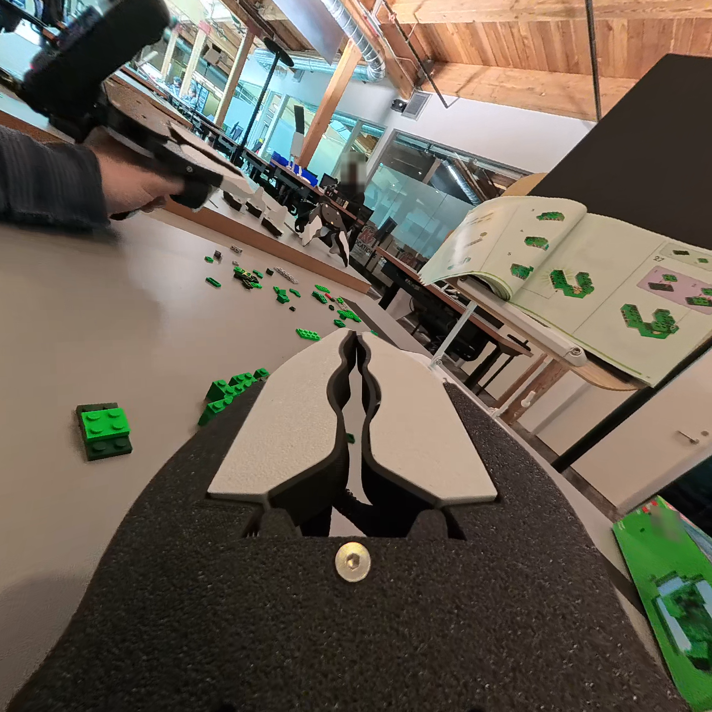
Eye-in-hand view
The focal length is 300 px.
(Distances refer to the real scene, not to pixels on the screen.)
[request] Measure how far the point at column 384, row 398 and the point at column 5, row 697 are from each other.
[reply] approx 12.9 centimetres
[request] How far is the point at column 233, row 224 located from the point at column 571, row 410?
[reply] About 378.0 centimetres apart.
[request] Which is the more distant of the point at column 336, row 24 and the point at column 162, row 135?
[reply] The point at column 336, row 24 is farther.
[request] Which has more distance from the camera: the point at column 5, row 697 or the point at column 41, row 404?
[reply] The more distant is the point at column 41, row 404.
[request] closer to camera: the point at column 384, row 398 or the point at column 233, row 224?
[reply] It looks like the point at column 384, row 398 is nearer.
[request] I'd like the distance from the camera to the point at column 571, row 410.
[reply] Estimated at 321.4 centimetres.
